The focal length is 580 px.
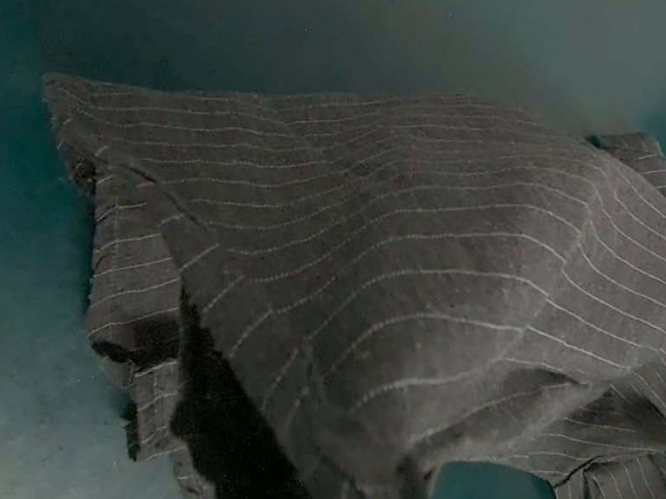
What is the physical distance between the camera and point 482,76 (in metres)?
0.352

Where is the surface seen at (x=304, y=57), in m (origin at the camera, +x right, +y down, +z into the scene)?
(-0.013, -0.089, 0.278)

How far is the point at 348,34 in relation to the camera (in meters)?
0.292

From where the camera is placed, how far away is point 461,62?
340 mm

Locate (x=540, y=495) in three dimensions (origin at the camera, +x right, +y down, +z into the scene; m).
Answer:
(0.149, 0.161, 0.422)

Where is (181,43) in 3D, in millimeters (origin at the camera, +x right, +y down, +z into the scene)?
(-64, -83, 244)

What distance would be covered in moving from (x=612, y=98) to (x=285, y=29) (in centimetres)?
30.3

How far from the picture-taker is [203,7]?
248 millimetres

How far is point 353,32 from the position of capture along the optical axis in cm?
29.3

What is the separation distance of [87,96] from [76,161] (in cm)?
2.4

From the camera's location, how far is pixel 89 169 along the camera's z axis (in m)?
0.228

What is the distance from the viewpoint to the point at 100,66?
228mm

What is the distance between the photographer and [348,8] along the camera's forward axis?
11.43 inches

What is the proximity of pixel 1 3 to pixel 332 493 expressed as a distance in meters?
0.203

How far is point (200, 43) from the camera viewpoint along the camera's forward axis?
0.817ft
